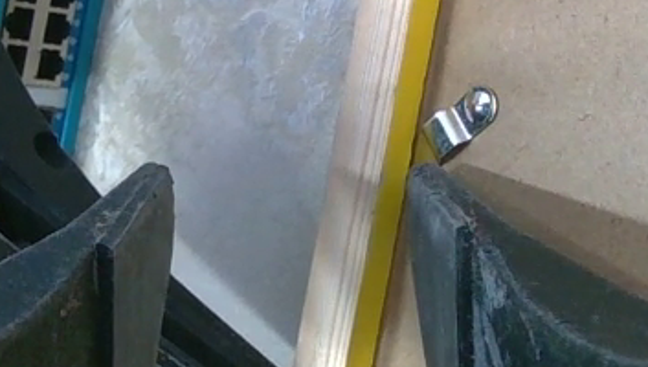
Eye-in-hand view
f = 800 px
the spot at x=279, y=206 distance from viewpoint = 207 mm
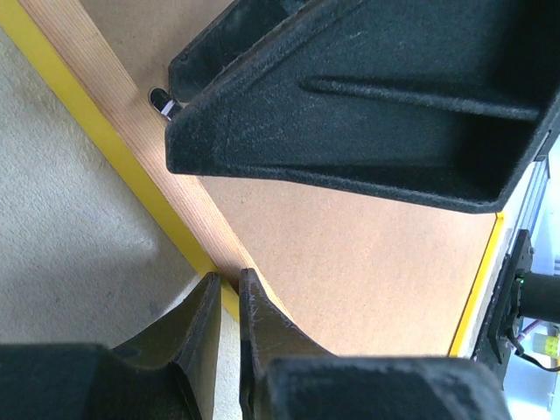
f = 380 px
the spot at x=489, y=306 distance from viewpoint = 489 mm
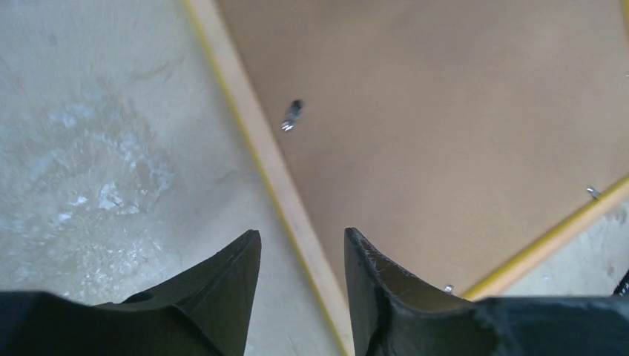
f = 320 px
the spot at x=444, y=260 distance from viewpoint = 278 mm
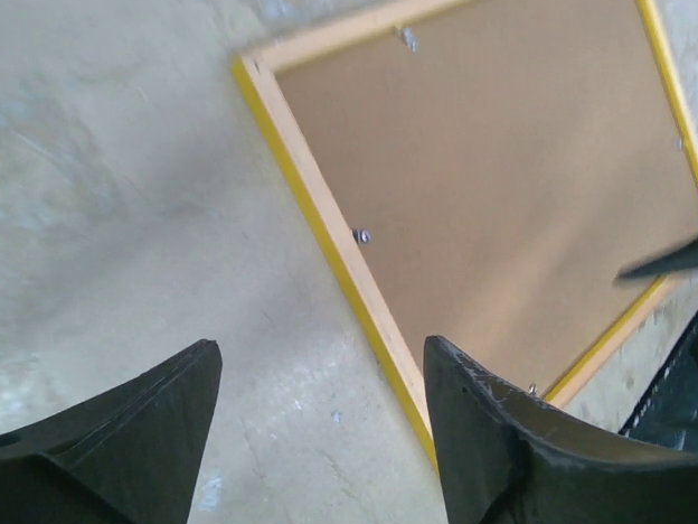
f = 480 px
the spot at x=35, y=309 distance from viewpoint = 234 mm
